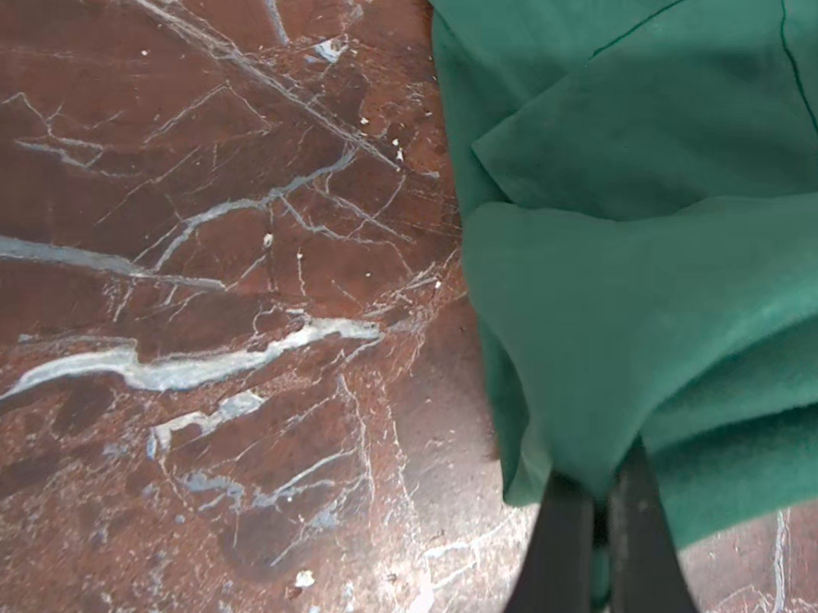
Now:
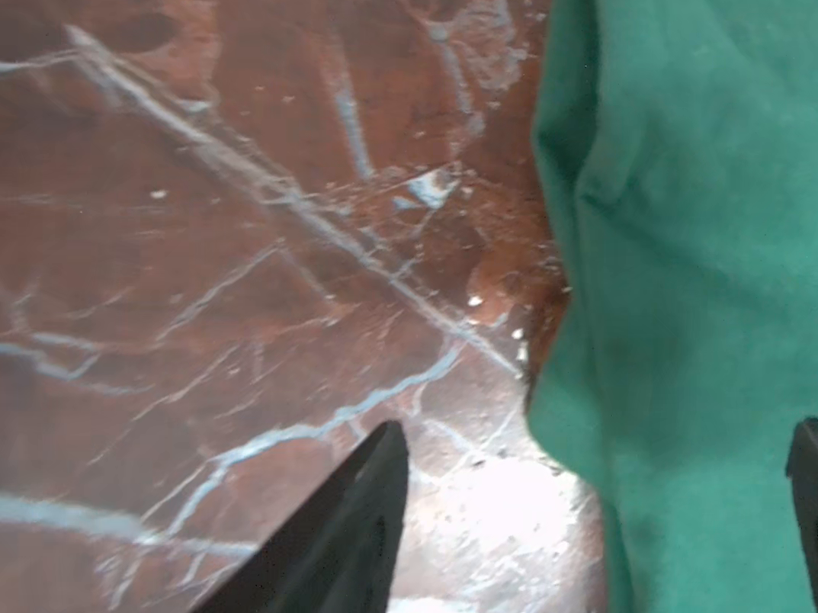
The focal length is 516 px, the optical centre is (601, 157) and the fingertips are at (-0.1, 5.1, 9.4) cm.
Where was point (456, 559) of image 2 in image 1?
[361, 291]
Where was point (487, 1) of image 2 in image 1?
out of view
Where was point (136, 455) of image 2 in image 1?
[130, 217]
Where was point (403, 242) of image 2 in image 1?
[312, 83]
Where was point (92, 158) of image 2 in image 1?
[100, 31]
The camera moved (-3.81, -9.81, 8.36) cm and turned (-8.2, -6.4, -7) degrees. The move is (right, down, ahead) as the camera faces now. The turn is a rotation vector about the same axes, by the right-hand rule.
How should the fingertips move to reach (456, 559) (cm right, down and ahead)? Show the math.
Match in image 1: (361, 291)
Lens distortion: small
Corrected for the turn = (361, 291) rotated by (8.2, 6.4, 7) degrees = (423, 186)
Shift in y = 186 − 559 = -373 px
Pixels from centre = 186 − 157 = 29 px
Depth = (focal length × move down − pixels from centre × move ahead) ÷ shift = (516 × (-9.81) − 29 × 8.36) ÷ (-373) = (-5061.96 − 242.44) ÷ (-373) = -5304.4 ÷ (-373) = 14.2 cm
Right of the camera ≈ -4.0 cm
Down from the camera ≈ 10.4 cm
Offset = (right, down, depth) − fingertips = (-4.0, 10.4, 14.2) − (-0.1, 5.1, 9.4) = (-3.9, 5.3, 4.8) cm
Would closing now pinch that exact spot? no
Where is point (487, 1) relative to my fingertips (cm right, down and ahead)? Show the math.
Match in image 1: out of view, so can't triangulate
Depth by eye ≈ 15.1 cm
Right of the camera ≈ -3.3 cm
Down from the camera ≈ -4.3 cm
Offset = (right, down, depth) − fingertips = (-3.3, -4.3, 15.1) − (-0.1, 5.1, 9.4) = (-3.2, -9.4, 5.7) cm
Would closing now pinch that exact spot? no
